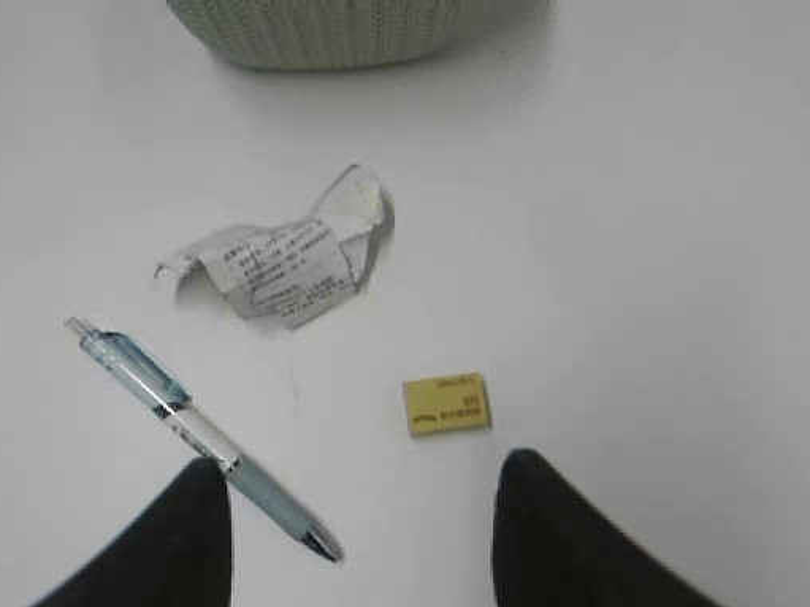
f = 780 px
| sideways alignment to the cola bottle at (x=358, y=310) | cola bottle not visible |
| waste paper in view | yes |
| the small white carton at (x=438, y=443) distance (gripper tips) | not in view |
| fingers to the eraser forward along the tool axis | 0.17m |
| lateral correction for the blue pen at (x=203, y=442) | left |
